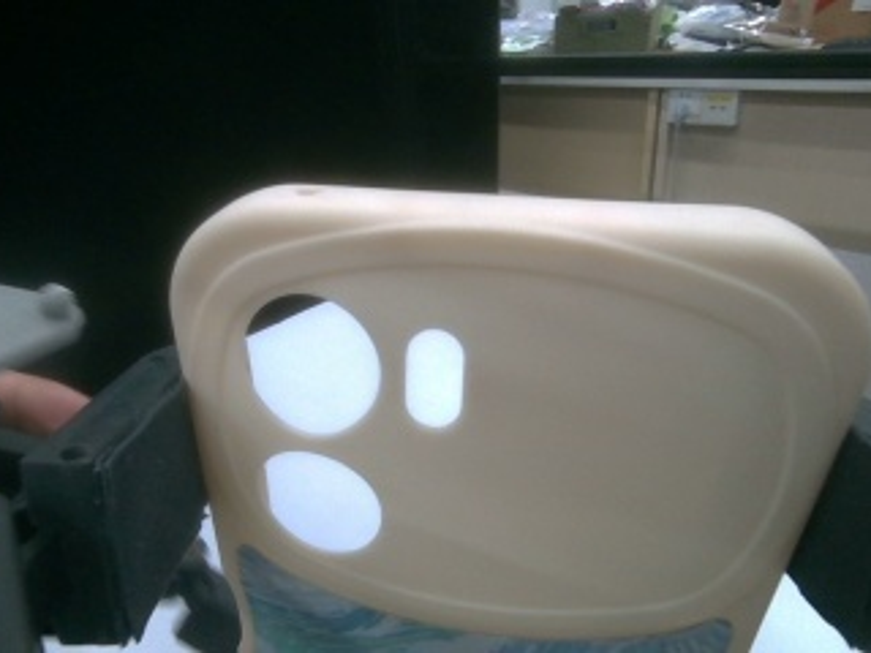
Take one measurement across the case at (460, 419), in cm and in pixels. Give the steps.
Physical span ≈ 8.2 cm
Opposite edges: (197, 419), (850, 419)
Apparent span = 850 - 197 = 653 px
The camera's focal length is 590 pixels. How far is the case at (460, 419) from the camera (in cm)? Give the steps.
Distance = focal length · physical span / apparent span = 590 · 8.2 / 653 = 7.4 cm
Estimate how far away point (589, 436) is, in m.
0.07
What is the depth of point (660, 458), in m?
0.07
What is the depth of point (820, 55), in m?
0.84
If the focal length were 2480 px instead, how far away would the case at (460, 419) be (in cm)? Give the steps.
Distance = focal length · physical span / apparent span = 2480 · 8.2 / 653 = 31.1 cm
